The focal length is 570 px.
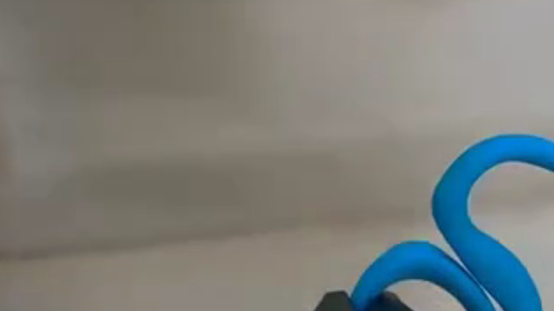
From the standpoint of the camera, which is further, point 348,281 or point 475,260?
point 348,281

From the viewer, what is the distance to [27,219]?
0.222 meters

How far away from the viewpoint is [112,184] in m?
0.222

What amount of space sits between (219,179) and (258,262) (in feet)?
0.116

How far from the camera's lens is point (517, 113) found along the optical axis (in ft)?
0.731

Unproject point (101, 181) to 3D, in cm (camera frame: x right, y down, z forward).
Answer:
(-6.7, 1.0, 22.2)

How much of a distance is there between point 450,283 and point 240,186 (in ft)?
0.420

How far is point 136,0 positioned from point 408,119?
0.113 m

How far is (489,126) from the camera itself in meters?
0.223

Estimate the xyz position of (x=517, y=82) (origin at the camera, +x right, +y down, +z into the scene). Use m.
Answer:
(0.095, -0.029, 0.223)

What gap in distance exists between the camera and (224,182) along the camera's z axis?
222 mm

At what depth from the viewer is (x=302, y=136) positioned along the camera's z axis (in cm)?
22.3

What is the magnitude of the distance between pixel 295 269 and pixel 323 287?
0.013 m

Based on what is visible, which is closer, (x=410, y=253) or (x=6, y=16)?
(x=410, y=253)

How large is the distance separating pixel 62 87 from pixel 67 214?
0.158 feet

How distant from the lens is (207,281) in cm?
22.1

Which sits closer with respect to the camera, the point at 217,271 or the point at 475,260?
the point at 475,260

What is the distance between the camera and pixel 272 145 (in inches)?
8.77

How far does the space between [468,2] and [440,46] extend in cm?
2.0

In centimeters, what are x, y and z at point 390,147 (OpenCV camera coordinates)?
(4.5, -0.3, 22.3)

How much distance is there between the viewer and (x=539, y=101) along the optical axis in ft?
0.732
